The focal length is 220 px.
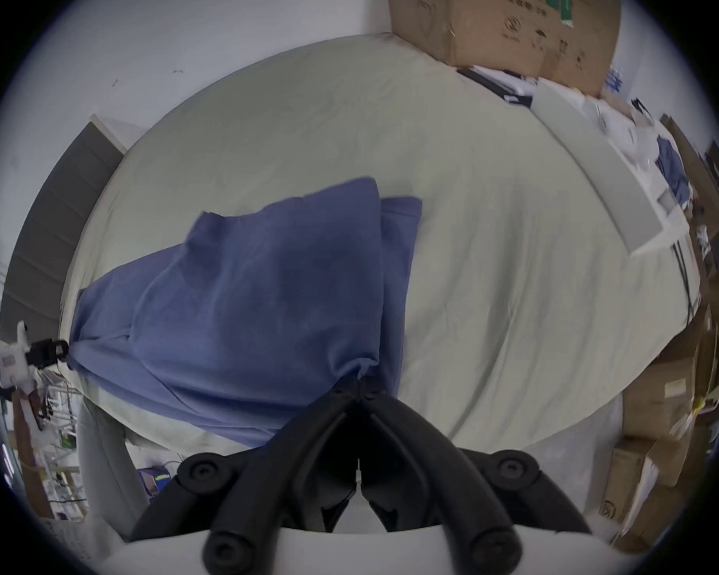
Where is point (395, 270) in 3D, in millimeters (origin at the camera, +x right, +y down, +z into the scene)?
(24, -11, 147)

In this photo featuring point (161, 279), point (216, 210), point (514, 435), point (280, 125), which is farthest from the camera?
point (280, 125)

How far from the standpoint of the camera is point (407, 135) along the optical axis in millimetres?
200

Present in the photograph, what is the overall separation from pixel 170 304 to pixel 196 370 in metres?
0.071

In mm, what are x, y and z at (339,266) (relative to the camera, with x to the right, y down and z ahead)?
(-14, -14, 150)

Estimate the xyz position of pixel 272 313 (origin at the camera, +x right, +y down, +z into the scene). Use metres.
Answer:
(-0.060, 0.018, 0.147)

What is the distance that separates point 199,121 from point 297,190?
46.1cm

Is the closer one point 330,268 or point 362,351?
point 362,351

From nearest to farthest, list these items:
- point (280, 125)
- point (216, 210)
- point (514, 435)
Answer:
point (514, 435)
point (216, 210)
point (280, 125)

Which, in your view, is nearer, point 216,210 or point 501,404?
point 501,404

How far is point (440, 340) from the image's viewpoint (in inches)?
5.19

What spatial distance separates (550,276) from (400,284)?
0.123 metres

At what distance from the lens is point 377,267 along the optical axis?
144 mm

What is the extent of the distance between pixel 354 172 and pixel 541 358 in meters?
0.214

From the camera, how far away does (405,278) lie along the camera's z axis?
14.6 centimetres

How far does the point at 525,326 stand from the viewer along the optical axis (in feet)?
0.411

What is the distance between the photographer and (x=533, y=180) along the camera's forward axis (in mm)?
164

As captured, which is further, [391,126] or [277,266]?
[391,126]

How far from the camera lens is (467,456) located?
54 millimetres

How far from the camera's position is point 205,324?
151 mm

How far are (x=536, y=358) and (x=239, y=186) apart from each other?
0.313 metres

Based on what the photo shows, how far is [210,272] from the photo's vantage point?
163mm

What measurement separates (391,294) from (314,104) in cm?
30.7
